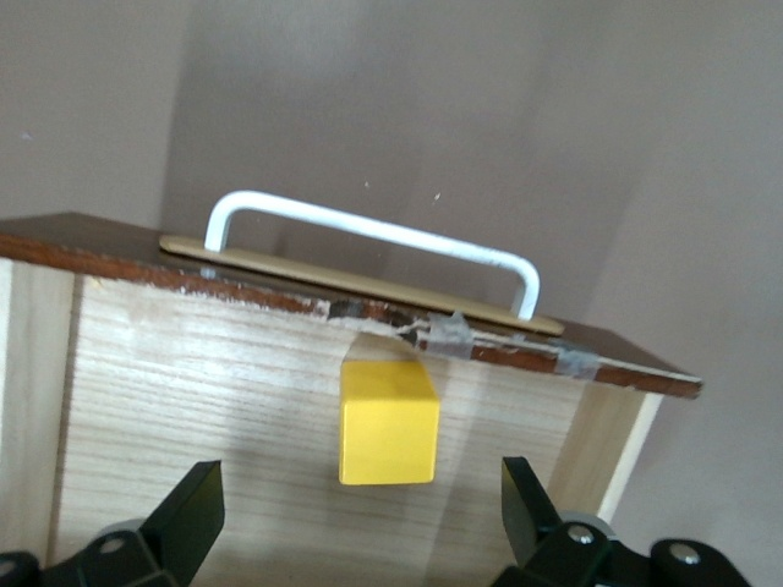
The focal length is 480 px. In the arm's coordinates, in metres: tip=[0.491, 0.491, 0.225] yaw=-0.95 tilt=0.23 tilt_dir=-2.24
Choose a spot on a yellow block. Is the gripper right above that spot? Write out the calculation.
Yellow block: pixel (389, 404)
Going straight down, the gripper lands at: (360, 336)
Gap right in the image: about 0.012 m
Gap up in the image: about -0.012 m
Image right, in the arm's axes = (cos(yaw), sin(yaw)) = (cos(-0.95), sin(-0.95)) = (0.582, -0.813)
Image up, in the arm's axes = (-sin(yaw), cos(yaw)) = (0.813, 0.582)
Move = gap right * image right + gap up * image up = 0.012 * (0.582, -0.813) + (-0.012) * (0.813, 0.582) = (-0.003, -0.017) m
Goal = tip + move = (0.491, 0.491) + (-0.003, -0.017) = (0.488, 0.474) m
Distance to move = sqrt((-0.003)^2 + (-0.017)^2) = 0.017 m
Lined up (within 0.02 m)? 0.017 < 0.02, so yes
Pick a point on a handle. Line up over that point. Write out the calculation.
Handle: pixel (233, 202)
Going straight down, the gripper lands at: (360, 336)
Gap right in the image: about -0.056 m
Gap up in the image: about 0.080 m
Image right, in the arm's axes = (cos(yaw), sin(yaw)) = (cos(-0.95), sin(-0.95)) = (0.582, -0.813)
Image up, in the arm's axes = (-sin(yaw), cos(yaw)) = (0.813, 0.582)
Move = gap right * image right + gap up * image up = -0.056 * (0.582, -0.813) + 0.080 * (0.813, 0.582) = (0.032, 0.092) m
Goal = tip + move = (0.491, 0.491) + (0.032, 0.092) = (0.523, 0.583) m
Distance to move = sqrt(0.032^2 + 0.092^2) = 0.097 m
Lined up to begin with (within 0.02 m)? 0.097 >= 0.02, so no
